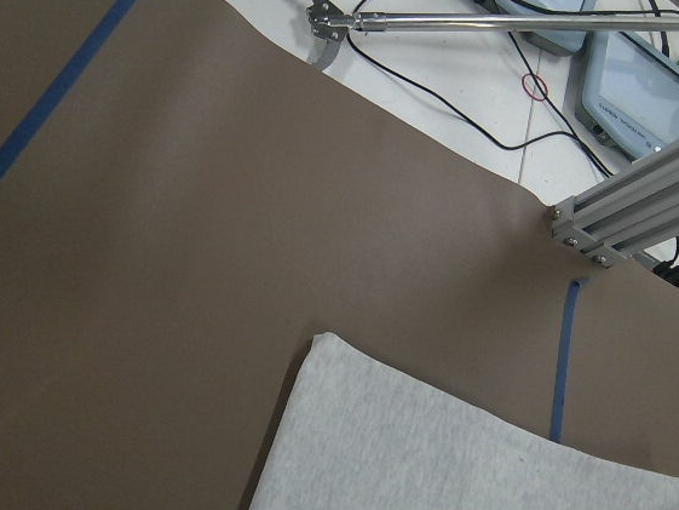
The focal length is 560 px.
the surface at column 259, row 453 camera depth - 12.3 in.
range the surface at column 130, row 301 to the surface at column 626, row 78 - 29.3 in.
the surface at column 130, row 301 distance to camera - 12.2 in.
